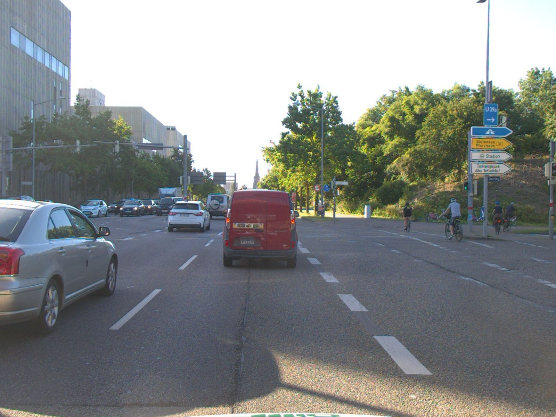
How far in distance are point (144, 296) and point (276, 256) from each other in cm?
420

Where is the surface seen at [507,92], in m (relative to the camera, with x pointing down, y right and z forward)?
(-12.67, 26.33, 64.94)

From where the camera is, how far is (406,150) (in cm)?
6218

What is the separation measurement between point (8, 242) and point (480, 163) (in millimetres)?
21724

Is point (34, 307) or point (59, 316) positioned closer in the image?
point (34, 307)

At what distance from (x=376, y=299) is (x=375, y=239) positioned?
13.1 meters

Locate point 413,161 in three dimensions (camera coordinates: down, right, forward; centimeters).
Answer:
(-490, 1486, 6175)

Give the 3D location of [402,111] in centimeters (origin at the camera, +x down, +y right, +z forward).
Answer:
(-1108, 1499, 6763)

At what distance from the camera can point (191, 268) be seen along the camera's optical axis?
12.4m

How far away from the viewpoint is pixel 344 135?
176 feet

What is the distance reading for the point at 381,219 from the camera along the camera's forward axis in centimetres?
4602

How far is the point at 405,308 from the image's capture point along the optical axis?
8227mm

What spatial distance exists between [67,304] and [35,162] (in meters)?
55.7

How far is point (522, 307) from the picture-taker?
8.51 metres

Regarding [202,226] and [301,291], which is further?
[202,226]

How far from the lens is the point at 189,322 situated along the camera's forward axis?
7.00 metres

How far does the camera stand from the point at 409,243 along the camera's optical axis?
20131mm

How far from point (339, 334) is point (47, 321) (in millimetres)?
3267

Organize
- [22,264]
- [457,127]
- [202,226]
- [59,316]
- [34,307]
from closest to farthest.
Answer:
[22,264] < [34,307] < [59,316] < [202,226] < [457,127]

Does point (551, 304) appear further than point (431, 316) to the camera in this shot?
Yes

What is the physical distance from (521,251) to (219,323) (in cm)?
1380

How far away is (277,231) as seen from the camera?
40.9 ft

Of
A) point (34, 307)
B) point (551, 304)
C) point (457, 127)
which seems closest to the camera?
point (34, 307)
